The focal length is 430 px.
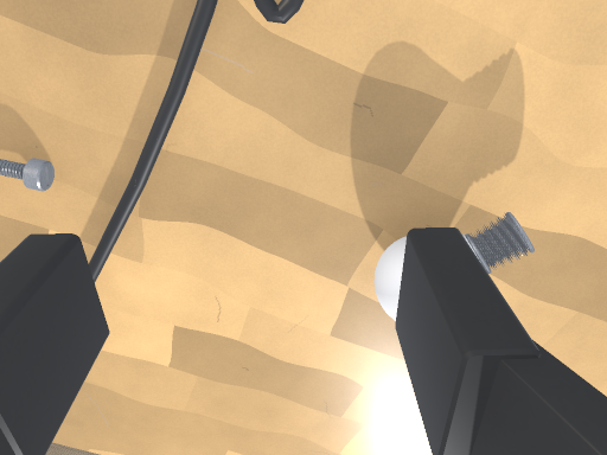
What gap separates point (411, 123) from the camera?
5.89 inches

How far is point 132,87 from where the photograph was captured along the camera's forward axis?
0.479 ft

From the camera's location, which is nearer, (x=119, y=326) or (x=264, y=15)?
(x=264, y=15)

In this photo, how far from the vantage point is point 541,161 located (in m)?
0.155

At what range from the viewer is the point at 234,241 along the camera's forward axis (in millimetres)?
176

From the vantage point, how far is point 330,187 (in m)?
0.163

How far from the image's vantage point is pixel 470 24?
5.26 inches

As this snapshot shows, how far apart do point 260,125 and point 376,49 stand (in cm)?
4.6

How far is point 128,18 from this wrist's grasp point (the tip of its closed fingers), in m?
0.103

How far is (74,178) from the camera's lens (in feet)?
0.538

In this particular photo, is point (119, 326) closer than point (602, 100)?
No

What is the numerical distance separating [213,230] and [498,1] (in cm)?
12.7

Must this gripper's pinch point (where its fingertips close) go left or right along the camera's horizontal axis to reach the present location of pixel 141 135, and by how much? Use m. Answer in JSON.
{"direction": "left", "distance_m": 0.048}

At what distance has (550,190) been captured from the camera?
0.528 feet

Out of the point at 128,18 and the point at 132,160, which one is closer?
the point at 128,18

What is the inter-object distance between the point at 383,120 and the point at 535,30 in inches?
2.09

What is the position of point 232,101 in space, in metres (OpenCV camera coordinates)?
(-0.024, -0.044, 0.148)

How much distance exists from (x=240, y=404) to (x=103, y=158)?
144 millimetres

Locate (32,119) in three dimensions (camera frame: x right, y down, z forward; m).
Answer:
(-0.097, -0.039, 0.153)

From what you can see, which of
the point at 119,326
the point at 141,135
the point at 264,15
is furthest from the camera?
the point at 119,326

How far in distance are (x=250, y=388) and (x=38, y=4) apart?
0.607ft

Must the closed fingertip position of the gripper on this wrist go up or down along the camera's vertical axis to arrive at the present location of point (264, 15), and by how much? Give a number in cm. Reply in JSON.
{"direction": "up", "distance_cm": 7.6}

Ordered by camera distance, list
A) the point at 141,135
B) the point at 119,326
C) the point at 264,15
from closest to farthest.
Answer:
the point at 264,15
the point at 141,135
the point at 119,326

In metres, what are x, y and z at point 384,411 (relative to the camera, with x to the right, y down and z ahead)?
(0.043, 0.098, 0.228)

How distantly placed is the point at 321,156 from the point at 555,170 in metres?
0.086

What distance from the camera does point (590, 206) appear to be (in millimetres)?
164

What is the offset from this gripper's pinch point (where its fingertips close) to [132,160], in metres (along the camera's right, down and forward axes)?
(-0.053, -0.036, 0.075)
